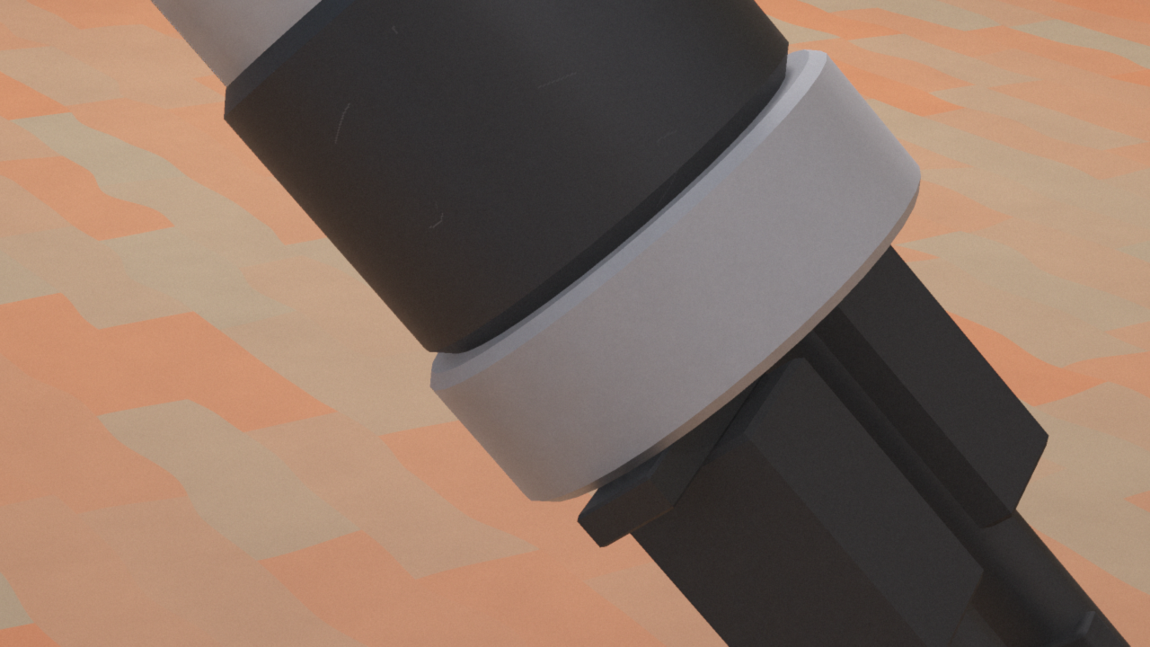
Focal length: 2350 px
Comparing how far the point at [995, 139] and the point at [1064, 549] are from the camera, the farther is the point at [995, 139].
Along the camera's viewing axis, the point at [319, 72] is 318 millimetres out.
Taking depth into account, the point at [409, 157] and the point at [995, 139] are 1070 millimetres apart.
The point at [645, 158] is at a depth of 317 millimetres.
